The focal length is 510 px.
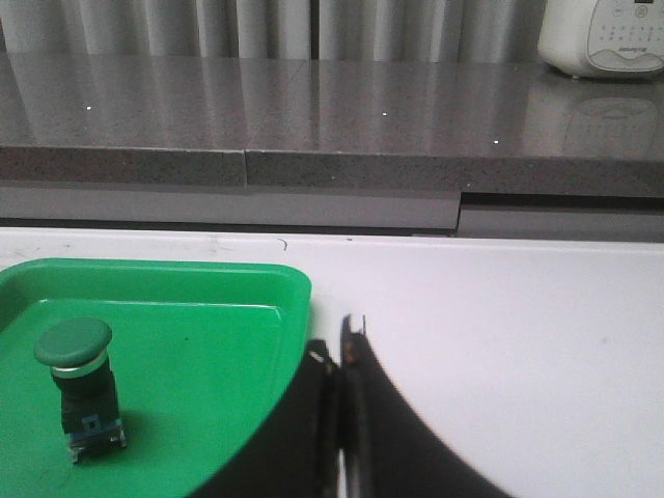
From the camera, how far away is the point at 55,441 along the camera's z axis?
0.307m

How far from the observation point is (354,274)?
1.591 feet

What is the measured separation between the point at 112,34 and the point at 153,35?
0.330 feet

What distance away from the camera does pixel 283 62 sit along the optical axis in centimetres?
100.8

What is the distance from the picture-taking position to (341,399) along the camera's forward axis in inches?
3.68

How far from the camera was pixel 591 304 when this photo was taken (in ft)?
1.462

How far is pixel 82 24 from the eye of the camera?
1.092m

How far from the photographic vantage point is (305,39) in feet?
3.496

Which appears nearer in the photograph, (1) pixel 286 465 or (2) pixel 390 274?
(1) pixel 286 465

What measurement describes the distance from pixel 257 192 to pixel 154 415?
27.3cm

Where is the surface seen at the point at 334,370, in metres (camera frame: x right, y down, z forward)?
(0.001, 0.025, 0.095)

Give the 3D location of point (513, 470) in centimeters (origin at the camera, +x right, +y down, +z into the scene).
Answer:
(10.5, 13.3, 29.4)

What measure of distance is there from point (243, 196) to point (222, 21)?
67.7 cm

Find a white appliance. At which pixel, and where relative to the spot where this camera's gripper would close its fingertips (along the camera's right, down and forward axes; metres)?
(607, 36), offset (0.436, -0.347, 0.695)

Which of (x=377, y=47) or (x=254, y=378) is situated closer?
(x=254, y=378)

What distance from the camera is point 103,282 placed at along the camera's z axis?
433mm

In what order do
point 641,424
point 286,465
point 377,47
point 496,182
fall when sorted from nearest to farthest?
point 286,465 < point 641,424 < point 496,182 < point 377,47

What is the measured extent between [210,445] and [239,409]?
0.031m
